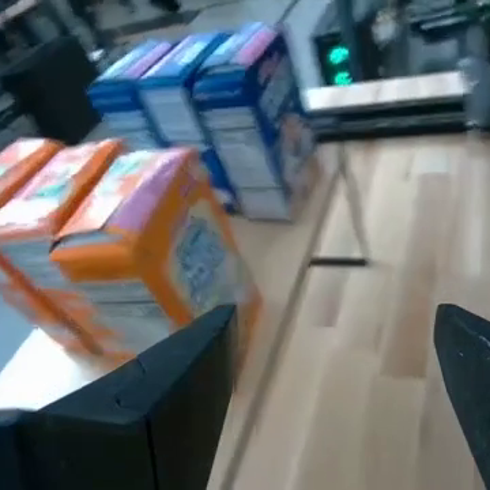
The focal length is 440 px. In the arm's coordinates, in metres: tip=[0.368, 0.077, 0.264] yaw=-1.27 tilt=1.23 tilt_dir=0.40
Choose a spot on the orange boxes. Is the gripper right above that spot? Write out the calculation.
Orange boxes: pixel (97, 233)
Where the gripper would land: below the picture
Error right in the picture ≈ -0.094 m
Error up in the picture ≈ 0.065 m
Picture right, in the arm's axes = (cos(yaw), sin(yaw)) = (cos(-1.27), sin(-1.27)) = (0.296, -0.955)
Picture up, in the arm's axes = (-sin(yaw), cos(yaw)) = (0.955, 0.296)
Move = error right × picture right + error up × picture up = -0.094 × (0.296, -0.955) + 0.065 × (0.955, 0.296) = (0.034, 0.109) m
New position = tip + move = (0.368, 0.077) + (0.034, 0.109) = (0.402, 0.186) m
Distance to move = √(0.034² + 0.109²) = 0.114 m
Lined up (within 0.02 m)? 0.114 ≥ 0.02, so no
